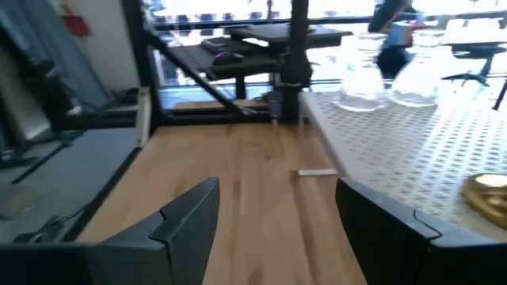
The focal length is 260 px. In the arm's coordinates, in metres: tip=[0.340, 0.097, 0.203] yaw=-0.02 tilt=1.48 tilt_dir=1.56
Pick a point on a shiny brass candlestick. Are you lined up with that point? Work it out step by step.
Shiny brass candlestick: at (485, 187)
Going straight down, the gripper lands: below the image
Offset right in the image ≈ 0.152 m
Offset up in the image ≈ 0.064 m
Image right, in the arm's axes = (cos(yaw), sin(yaw)) = (cos(-0.02), sin(-0.02)) = (1.000, -0.020)
Image up, in the arm's axes = (-sin(yaw), cos(yaw)) = (0.020, 1.000)
Move = offset right × image right + offset up × image up = 0.152 × (1.000, -0.020) + 0.064 × (0.020, 1.000) = (0.153, 0.061) m
Goal = tip + move = (0.340, 0.097) + (0.153, 0.061) = (0.493, 0.158) m
Length of the move = √(0.153² + 0.061²) = 0.165 m
Lined up (within 0.02 m)? 0.165 ≥ 0.02, so no
